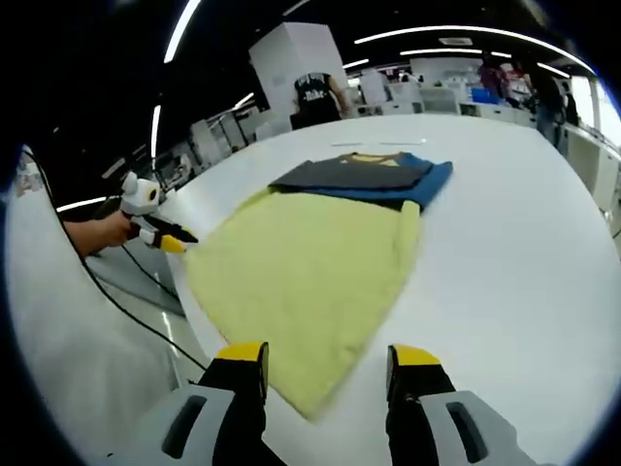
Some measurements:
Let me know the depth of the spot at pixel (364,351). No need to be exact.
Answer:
124 mm
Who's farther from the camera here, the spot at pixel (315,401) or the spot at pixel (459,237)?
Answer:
the spot at pixel (459,237)
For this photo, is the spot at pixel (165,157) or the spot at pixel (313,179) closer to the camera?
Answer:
the spot at pixel (313,179)
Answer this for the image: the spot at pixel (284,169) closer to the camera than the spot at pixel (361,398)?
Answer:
no
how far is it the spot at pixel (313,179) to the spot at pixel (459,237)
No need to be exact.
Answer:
282 mm
